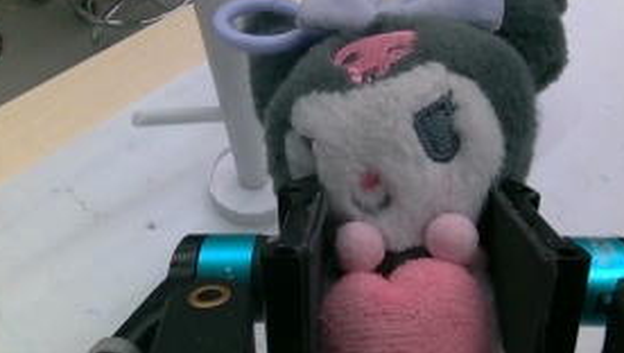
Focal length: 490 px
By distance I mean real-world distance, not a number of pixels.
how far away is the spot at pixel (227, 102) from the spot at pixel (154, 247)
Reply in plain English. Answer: The spot at pixel (227, 102) lies at a distance from the spot at pixel (154, 247) of about 115 mm.
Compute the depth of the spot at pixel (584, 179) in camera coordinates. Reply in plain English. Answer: The distance from the camera to the spot at pixel (584, 179) is 330 mm.
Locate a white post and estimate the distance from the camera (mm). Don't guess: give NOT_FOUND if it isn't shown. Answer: (220, 57), 218 mm
